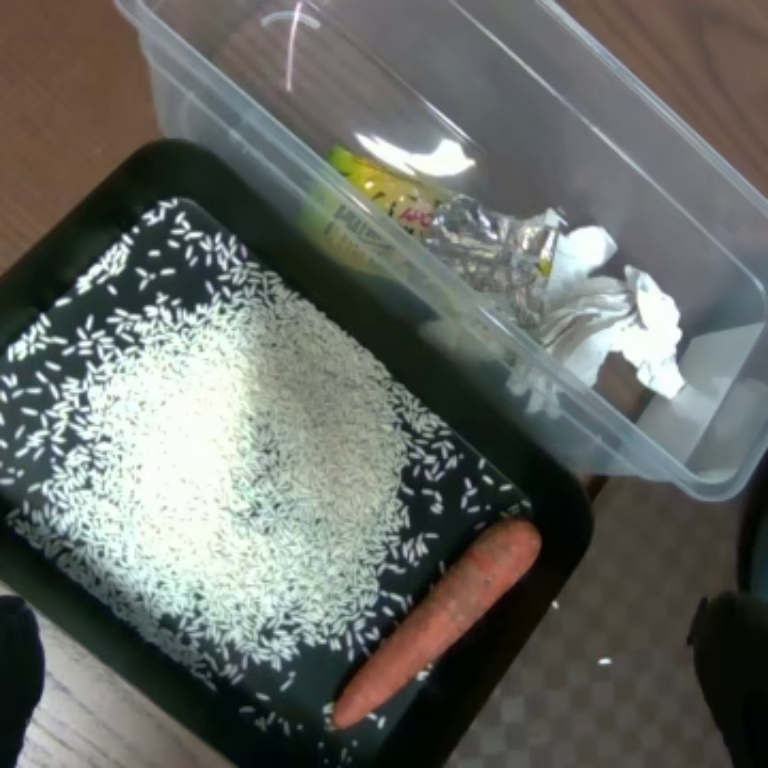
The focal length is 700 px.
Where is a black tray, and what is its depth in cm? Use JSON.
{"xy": [171, 169], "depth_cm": 32.0}
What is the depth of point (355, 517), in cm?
33.3
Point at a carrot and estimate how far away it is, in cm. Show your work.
Position in the image: (493, 564)
Endpoints: (333, 724), (532, 525)
Apparent span = √((532 − 333)² + (724 − 525)²) = 281 px
Actual span ≈ 12.8 cm
Depth = focal length × actual span ÷ apparent span = 700 × 12.8 ÷ 281 = 31.9 cm
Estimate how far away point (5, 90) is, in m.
0.325
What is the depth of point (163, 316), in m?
0.326
